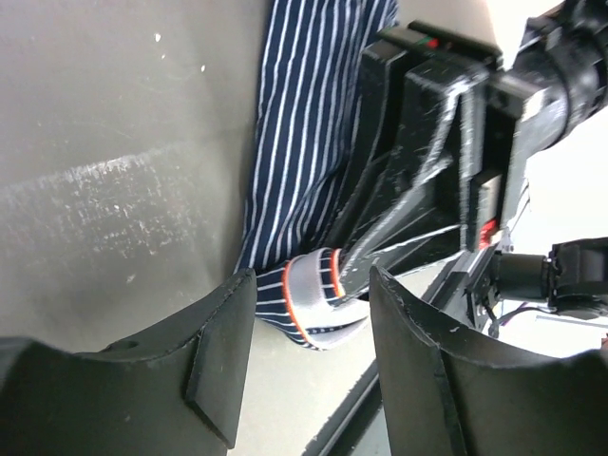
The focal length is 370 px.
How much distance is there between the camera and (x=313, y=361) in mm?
222

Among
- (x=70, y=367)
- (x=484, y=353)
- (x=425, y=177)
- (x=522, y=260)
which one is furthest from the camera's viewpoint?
(x=522, y=260)

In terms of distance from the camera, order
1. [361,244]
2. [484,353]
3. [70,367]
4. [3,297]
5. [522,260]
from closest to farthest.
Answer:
[70,367] < [484,353] < [3,297] < [361,244] < [522,260]

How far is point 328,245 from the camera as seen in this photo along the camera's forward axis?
0.614 feet

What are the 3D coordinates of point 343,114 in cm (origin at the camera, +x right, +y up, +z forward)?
(1.9, 6.3, 20.4)

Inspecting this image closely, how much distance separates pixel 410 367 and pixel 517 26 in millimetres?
123

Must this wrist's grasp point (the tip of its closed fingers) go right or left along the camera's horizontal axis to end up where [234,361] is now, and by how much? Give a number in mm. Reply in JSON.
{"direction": "left", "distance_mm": 23}

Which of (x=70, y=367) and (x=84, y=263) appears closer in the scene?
(x=70, y=367)

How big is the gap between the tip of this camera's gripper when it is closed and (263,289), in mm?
31

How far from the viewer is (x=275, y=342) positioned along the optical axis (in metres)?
0.197

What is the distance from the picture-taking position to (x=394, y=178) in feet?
0.526

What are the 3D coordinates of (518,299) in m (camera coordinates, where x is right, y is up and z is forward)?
(0.269, -0.091, 0.472)

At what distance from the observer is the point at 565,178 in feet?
2.231

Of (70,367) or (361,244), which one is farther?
(361,244)

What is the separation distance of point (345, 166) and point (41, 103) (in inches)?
5.61

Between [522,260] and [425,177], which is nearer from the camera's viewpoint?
[425,177]

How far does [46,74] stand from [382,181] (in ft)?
0.423

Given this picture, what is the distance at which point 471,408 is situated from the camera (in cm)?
5.5

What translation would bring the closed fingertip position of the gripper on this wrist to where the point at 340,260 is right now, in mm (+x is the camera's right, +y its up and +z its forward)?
(14, 4, 27)

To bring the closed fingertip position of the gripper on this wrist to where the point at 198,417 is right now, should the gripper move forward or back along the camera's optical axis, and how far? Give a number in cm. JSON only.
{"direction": "back", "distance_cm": 7.2}

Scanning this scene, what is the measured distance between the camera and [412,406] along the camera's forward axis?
0.271ft

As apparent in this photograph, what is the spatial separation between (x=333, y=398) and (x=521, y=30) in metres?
0.219

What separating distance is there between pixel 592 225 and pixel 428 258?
2.298ft

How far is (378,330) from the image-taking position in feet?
0.408

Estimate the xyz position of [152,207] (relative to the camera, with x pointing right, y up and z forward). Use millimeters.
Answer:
(-61, 8, 143)

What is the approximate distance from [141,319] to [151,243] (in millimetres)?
29

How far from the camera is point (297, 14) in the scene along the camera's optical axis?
0.188 metres
